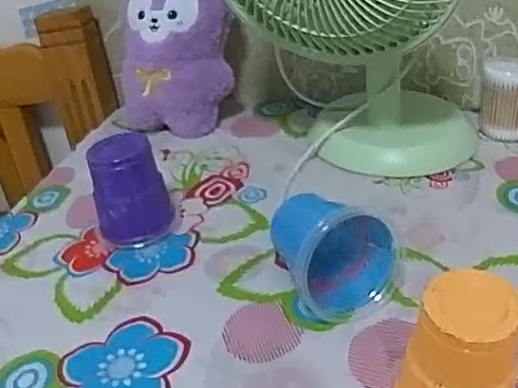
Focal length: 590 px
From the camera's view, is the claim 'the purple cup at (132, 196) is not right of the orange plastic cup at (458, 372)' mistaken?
no
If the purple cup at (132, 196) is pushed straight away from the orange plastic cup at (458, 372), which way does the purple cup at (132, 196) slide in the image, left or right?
left
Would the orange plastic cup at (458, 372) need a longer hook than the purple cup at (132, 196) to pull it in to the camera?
no
